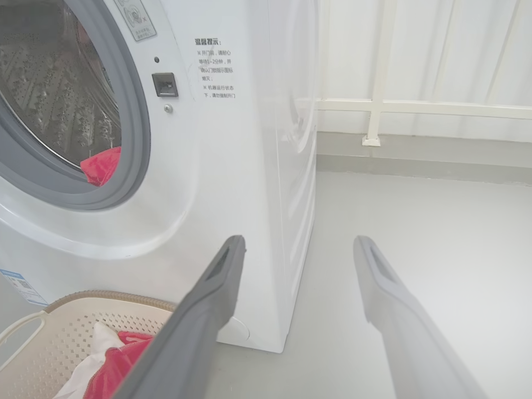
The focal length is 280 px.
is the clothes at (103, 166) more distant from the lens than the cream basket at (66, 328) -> no
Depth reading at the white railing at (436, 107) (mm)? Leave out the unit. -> 1044
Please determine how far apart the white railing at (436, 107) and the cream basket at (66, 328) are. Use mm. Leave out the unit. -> 1307
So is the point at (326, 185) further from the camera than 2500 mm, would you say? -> no
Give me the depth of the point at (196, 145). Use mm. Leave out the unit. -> 308
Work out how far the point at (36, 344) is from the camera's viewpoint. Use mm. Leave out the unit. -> 457
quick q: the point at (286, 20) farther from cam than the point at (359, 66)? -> no
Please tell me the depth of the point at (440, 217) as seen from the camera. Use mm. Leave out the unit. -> 829
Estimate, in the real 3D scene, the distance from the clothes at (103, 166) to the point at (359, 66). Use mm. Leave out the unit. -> 1047
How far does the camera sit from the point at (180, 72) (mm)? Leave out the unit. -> 276
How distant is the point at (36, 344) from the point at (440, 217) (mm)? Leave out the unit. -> 1029
